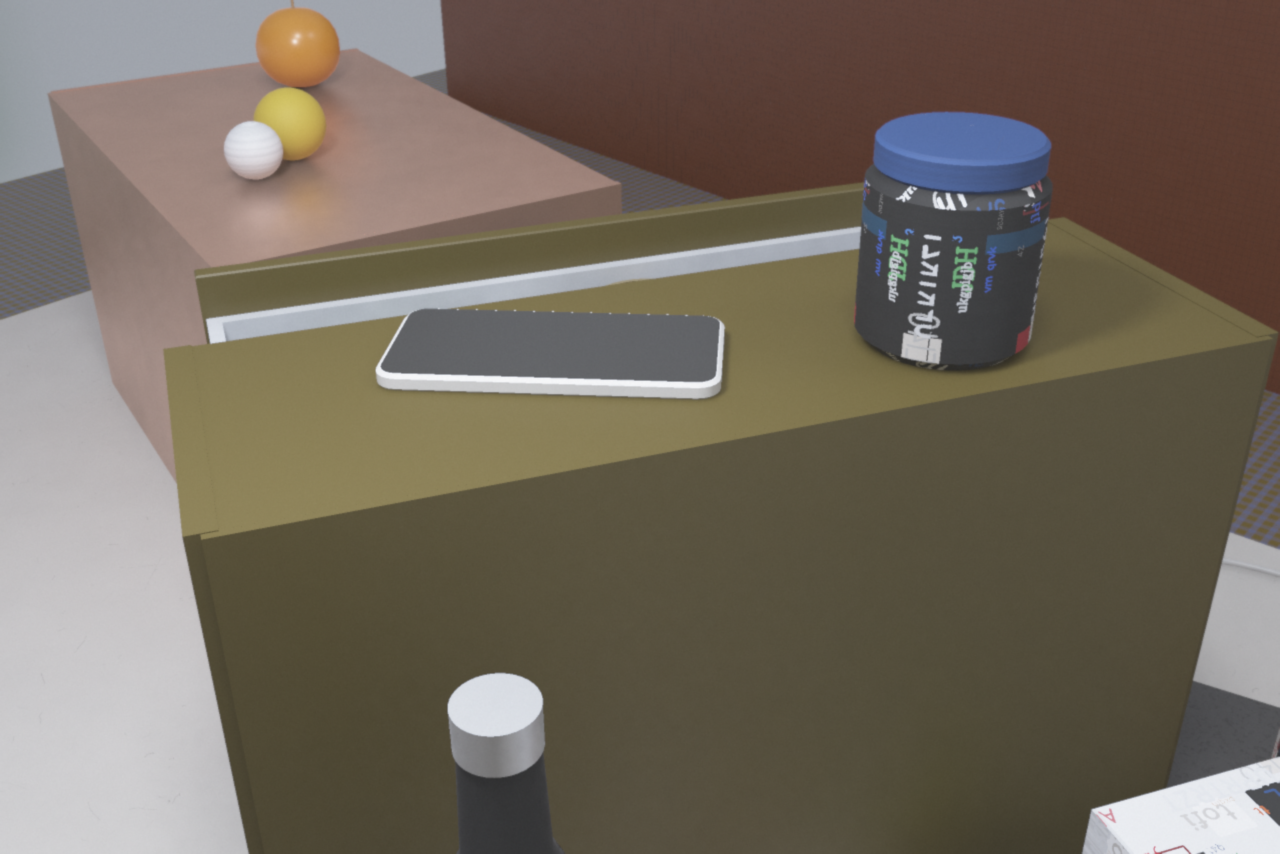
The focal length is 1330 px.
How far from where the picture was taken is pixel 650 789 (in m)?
0.613

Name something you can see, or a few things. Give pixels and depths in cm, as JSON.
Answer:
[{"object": "phone", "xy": [555, 354], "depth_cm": 59.0}, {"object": "jar", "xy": [952, 239], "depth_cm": 55.6}]

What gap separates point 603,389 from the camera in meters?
0.568

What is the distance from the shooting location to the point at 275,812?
0.545 m

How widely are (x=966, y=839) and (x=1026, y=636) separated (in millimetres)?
133

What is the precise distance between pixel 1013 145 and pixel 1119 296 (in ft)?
0.461

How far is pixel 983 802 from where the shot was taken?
703mm

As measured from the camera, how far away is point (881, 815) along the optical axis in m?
0.679

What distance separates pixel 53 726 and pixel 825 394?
58.0cm

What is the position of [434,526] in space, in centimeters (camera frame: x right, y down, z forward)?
(-7.9, 3.8, 50.8)

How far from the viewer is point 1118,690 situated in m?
0.698

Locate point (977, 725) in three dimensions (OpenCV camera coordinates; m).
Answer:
(0.171, 0.151, 0.672)

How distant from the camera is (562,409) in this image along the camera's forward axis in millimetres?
562

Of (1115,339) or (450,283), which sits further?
(450,283)

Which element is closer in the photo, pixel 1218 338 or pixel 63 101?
pixel 1218 338

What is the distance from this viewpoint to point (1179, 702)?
0.721m

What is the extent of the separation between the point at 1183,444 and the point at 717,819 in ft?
0.934

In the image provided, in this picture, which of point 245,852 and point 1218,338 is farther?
point 245,852
